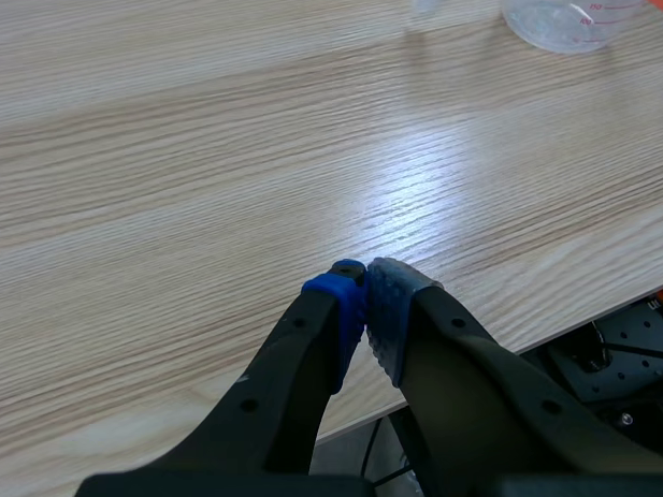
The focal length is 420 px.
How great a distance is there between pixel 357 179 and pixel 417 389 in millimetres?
129

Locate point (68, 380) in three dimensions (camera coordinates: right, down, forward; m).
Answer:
(-0.097, 0.049, 0.153)

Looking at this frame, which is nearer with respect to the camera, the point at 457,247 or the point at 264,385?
the point at 264,385

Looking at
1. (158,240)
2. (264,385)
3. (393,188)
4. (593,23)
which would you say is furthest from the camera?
(593,23)

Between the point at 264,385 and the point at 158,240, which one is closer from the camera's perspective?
the point at 264,385

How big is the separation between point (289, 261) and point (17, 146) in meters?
0.152

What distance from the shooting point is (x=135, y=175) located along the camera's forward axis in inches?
8.04

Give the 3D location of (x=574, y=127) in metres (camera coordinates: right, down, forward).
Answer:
(0.135, -0.068, 0.235)

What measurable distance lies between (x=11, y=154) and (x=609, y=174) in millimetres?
302

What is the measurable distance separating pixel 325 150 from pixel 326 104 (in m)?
0.034

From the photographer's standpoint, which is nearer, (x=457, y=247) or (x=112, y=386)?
(x=112, y=386)

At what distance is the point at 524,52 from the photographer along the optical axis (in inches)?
10.51

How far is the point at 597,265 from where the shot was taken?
0.189 metres

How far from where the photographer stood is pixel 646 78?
0.259m

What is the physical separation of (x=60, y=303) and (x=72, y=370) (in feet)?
0.099

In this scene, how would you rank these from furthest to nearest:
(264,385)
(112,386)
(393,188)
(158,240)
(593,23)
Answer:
(593,23), (393,188), (158,240), (112,386), (264,385)

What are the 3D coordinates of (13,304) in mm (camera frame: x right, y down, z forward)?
(-128, 22, 168)

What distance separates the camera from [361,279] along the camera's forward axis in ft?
0.384

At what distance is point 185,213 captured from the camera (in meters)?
0.194

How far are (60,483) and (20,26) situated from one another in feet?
0.871

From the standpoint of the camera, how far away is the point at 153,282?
17.6 cm

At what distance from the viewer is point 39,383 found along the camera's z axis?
0.152 m

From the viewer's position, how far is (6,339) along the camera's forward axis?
16.0 centimetres
